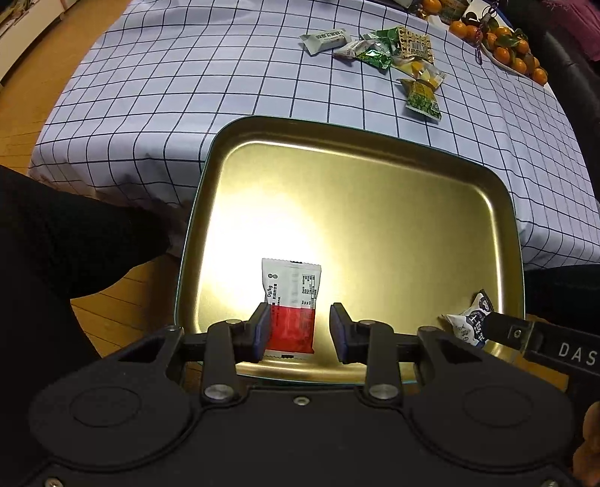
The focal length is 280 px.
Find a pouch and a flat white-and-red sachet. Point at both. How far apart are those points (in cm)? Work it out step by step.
Pouch: at (469, 322), depth ≈ 20.7 cm
Flat white-and-red sachet: at (291, 305), depth ≈ 21.3 cm
Offset across the image ≈ 15.6 cm
Depth offset = 21.3 - 20.7 = 0.6 cm
Straight-line distance = √(offset across the image² + depth offset²) = √(15.6² + 0.6²) = 15.6 cm
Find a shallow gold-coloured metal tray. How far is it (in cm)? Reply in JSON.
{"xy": [375, 150], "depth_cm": 25.8}
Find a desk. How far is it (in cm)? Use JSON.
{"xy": [188, 75], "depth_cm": 29.9}
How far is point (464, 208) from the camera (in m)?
0.27
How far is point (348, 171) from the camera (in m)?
0.26
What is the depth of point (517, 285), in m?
0.22
